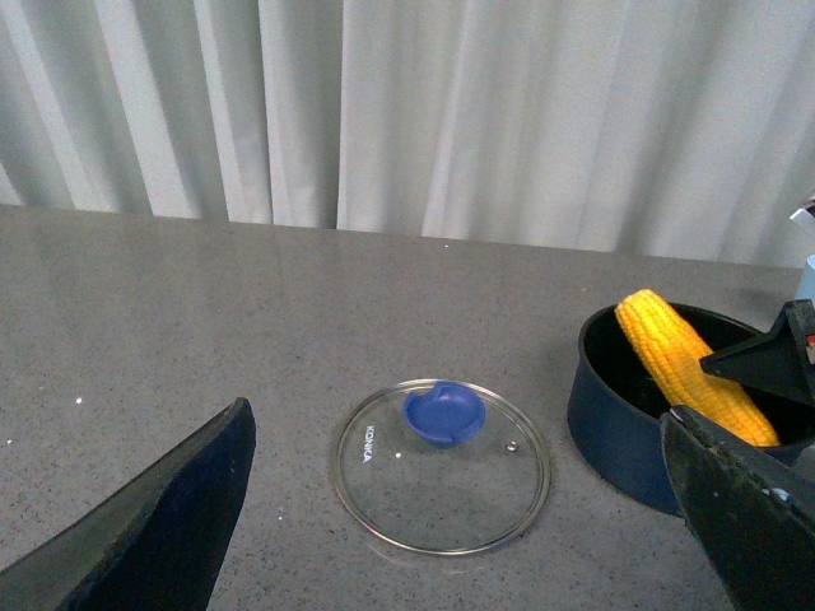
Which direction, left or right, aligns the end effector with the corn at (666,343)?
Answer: Confirmed: right.
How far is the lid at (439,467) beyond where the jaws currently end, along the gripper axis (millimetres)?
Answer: About 203 millimetres, forward only.
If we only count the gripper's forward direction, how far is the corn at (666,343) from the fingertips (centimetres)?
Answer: Approximately 22.9 centimetres.
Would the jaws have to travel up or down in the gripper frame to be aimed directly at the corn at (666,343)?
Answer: Shift down.
